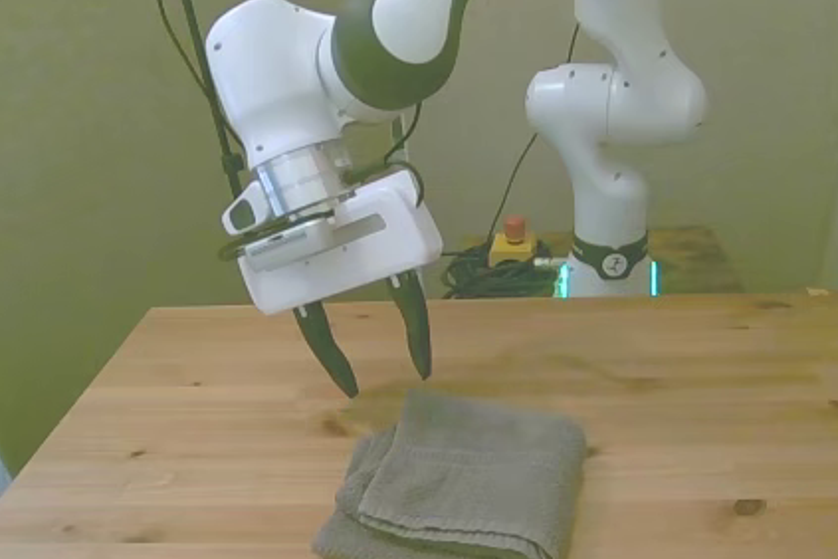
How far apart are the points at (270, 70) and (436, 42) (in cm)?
14.0
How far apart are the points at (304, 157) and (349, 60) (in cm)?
9.2
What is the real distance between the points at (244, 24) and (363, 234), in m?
0.19
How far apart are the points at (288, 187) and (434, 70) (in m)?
0.16
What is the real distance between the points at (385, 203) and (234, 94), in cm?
15.1
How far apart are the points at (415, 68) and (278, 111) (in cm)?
12.5
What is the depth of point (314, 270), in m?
0.71
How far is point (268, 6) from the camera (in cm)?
64.1
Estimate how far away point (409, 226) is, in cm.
65.6
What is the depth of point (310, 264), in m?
0.71
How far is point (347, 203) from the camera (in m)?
0.67
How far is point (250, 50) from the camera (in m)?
0.63
